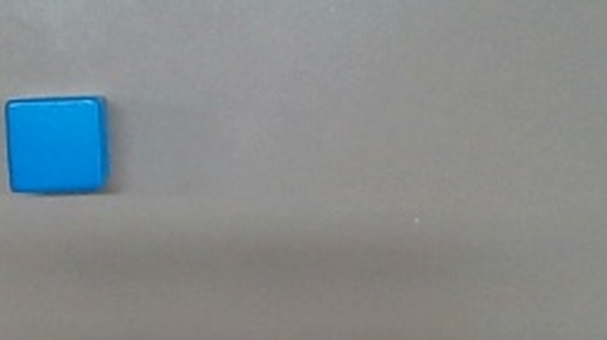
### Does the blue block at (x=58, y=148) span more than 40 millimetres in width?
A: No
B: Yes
B

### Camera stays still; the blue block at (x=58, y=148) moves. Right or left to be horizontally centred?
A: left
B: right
B

